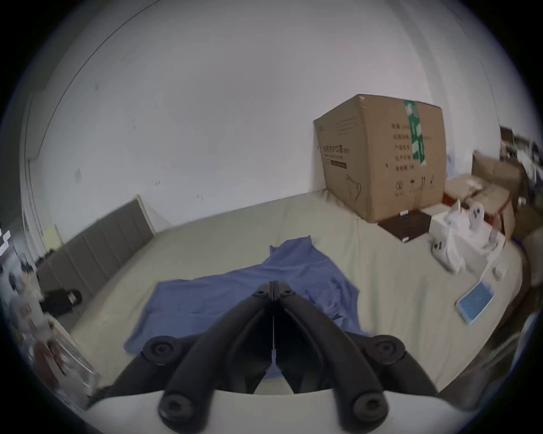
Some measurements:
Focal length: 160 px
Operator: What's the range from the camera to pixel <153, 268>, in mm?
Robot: about 630 millimetres
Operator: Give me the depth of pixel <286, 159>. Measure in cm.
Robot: about 105.1 centimetres
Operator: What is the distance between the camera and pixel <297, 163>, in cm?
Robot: about 106.3 centimetres
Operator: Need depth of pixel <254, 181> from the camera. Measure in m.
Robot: about 1.103 metres
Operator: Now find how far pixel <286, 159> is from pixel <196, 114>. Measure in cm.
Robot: about 72.1 centimetres
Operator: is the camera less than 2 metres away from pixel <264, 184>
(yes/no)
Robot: yes
